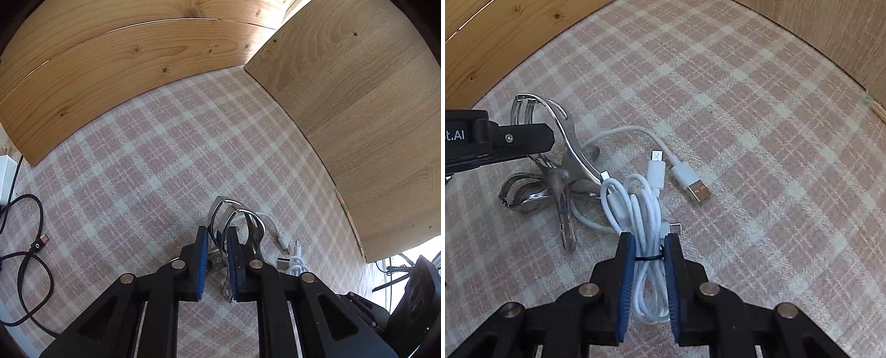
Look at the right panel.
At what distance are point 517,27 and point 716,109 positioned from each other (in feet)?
0.762

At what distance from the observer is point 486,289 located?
15.6 cm

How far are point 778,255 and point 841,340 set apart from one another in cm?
7.7

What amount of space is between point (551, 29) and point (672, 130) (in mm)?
201

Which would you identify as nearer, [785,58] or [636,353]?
[636,353]

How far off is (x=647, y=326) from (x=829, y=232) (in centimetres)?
12.5

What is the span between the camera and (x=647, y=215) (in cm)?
12.2

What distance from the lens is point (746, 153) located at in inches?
6.46

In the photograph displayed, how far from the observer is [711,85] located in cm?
18.7

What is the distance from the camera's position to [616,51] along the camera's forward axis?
21.9 centimetres

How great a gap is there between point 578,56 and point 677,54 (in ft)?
0.330

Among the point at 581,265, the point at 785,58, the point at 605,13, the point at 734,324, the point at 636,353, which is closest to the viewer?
the point at 734,324

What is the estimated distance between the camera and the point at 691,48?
20.5 centimetres

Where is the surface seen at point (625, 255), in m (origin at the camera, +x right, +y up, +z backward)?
(-0.016, -0.031, -0.099)

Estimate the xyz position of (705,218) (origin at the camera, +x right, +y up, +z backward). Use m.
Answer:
(0.024, -0.024, -0.154)

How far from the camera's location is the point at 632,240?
0.113 m

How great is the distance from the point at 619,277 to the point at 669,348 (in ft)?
0.266

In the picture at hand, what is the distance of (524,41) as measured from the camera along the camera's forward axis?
230mm

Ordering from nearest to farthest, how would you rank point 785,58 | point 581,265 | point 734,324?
point 734,324 → point 581,265 → point 785,58

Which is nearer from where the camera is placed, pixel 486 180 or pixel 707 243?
pixel 707 243

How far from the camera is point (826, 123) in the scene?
0.161 m

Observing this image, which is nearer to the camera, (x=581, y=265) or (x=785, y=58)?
(x=581, y=265)

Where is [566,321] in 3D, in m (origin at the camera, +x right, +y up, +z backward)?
(-0.028, -0.041, -0.062)
